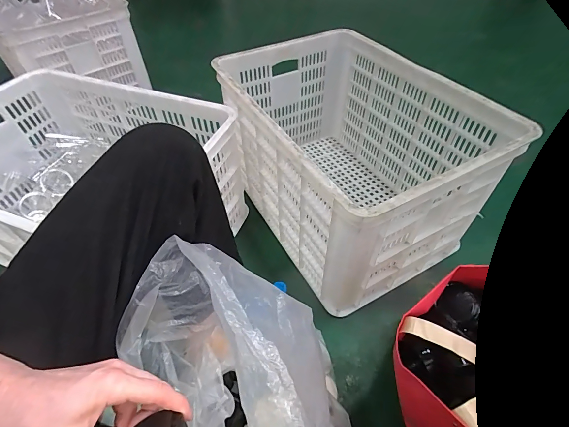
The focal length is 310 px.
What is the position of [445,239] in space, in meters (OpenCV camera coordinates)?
(0.348, 0.056, 0.677)

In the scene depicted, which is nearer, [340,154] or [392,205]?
[392,205]

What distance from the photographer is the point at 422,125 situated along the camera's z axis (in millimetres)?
758

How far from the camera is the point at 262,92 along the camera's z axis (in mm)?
876

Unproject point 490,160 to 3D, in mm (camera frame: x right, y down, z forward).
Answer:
(327, -84, 497)

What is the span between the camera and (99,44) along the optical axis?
1.03 meters

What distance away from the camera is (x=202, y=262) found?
0.34m

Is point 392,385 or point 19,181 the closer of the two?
point 392,385

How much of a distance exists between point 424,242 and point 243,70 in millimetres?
599

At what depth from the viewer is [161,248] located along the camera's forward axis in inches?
14.59

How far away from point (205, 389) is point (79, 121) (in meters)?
0.81

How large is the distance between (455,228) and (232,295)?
1.742 feet

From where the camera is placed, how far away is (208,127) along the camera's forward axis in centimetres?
73.9

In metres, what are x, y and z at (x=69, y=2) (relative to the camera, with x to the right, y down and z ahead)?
(-0.778, -0.763, 1.137)

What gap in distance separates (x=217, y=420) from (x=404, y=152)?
73.7cm

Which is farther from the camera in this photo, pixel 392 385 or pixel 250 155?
pixel 250 155

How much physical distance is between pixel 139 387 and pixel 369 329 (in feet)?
1.66

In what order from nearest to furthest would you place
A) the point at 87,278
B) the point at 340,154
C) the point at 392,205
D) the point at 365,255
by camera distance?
1. the point at 87,278
2. the point at 392,205
3. the point at 365,255
4. the point at 340,154

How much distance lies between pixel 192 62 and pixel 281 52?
37.27 inches

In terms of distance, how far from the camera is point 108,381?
0.28 metres

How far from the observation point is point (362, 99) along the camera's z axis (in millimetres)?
910

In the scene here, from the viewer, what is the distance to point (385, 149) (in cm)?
90.4

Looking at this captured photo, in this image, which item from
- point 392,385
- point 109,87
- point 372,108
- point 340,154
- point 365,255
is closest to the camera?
point 365,255
